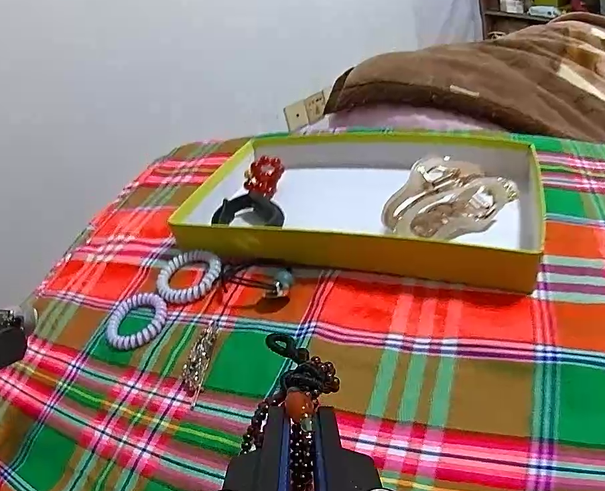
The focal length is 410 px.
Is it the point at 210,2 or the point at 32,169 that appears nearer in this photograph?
the point at 32,169

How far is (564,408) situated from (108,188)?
1.012 meters

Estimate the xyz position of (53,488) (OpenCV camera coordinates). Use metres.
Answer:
(-0.152, 0.139, 0.182)

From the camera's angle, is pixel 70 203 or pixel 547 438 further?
pixel 70 203

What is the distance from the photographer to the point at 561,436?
0.150 metres

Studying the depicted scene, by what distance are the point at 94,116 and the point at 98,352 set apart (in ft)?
2.556

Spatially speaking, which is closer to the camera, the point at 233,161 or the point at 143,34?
the point at 233,161

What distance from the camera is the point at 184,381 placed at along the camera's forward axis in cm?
23.1

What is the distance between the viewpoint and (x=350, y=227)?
313mm

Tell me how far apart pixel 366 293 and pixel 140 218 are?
27.3 centimetres

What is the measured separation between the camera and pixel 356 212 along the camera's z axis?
0.328 meters

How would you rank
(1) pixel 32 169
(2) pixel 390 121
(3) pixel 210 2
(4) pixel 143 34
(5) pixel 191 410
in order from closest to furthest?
(5) pixel 191 410 → (2) pixel 390 121 → (1) pixel 32 169 → (4) pixel 143 34 → (3) pixel 210 2

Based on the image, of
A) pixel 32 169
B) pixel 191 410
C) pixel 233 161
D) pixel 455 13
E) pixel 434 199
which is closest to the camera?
pixel 191 410

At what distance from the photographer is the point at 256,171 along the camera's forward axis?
368mm

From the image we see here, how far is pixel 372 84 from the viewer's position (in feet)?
1.800

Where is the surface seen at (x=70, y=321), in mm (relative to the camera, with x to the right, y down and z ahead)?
(-198, 58, 307)

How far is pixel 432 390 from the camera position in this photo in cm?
19.1

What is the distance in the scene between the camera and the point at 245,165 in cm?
41.9

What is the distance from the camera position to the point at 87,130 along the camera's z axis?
0.853 m

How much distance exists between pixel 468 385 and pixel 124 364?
0.718ft

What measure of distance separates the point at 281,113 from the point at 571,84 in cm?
88.5

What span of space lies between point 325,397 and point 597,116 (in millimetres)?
584

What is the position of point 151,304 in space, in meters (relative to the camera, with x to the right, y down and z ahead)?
(-0.113, 0.042, 0.294)
